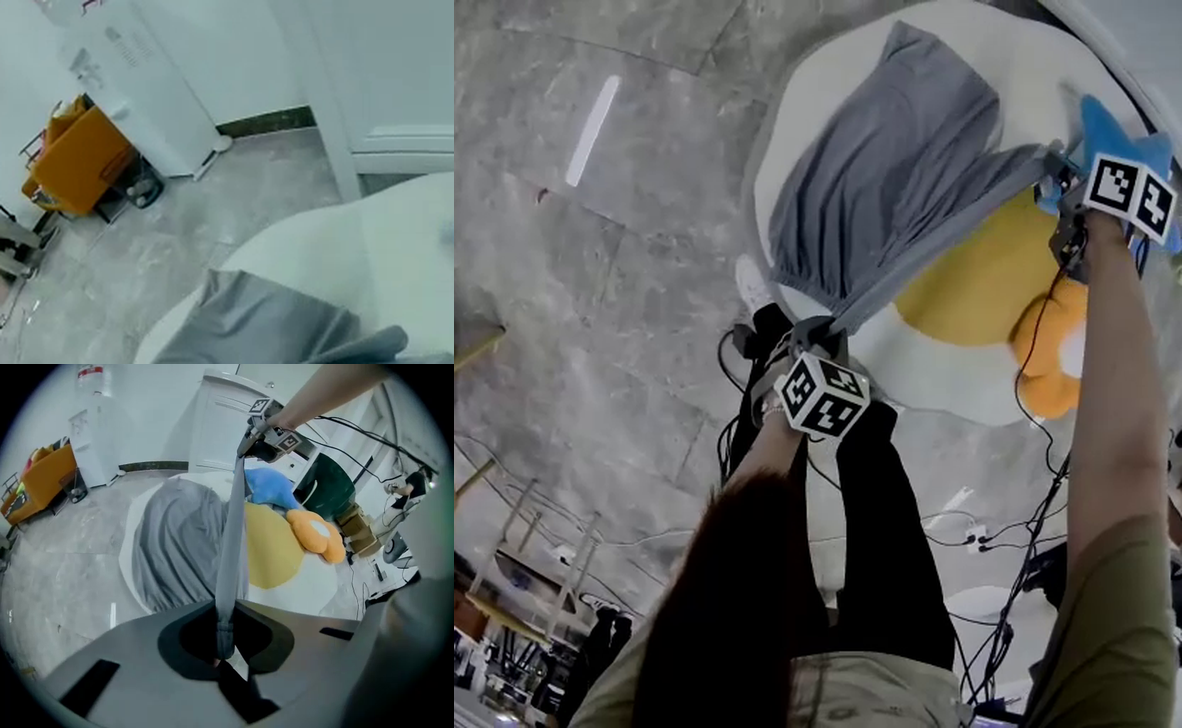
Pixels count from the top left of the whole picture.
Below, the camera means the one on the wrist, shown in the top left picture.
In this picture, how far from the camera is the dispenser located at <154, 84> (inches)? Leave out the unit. 45.3
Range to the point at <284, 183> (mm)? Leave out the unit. 867
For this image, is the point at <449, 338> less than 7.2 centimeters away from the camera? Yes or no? No
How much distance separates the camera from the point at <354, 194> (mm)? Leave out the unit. 492
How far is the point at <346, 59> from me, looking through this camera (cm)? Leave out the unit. 32.6
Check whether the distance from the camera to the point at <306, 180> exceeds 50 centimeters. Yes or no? Yes
